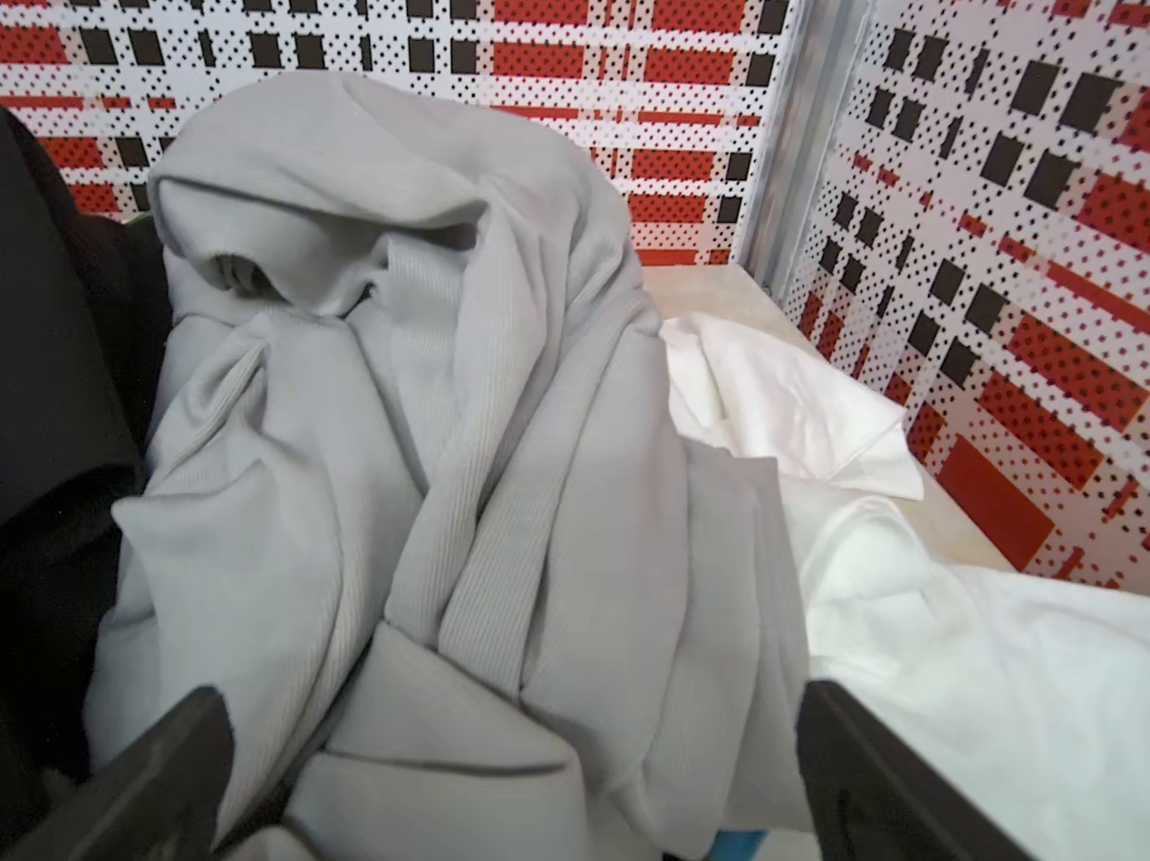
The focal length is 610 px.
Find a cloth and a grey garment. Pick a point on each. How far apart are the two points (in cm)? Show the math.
Cloth: pixel (1141, 731), depth: about 16.9 cm
Grey garment: pixel (501, 429), depth: about 13.0 cm
Gap across the image: about 19.5 cm
Depth gap = 16.9 - 13.0 = 3.9 cm
Total distance = sqrt(gap across the image^2 + depth gap^2) = sqrt(19.5^2 + 3.9^2) = 19.9 cm
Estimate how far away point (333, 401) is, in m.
0.154
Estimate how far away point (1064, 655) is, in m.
0.182
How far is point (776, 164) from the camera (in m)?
0.482
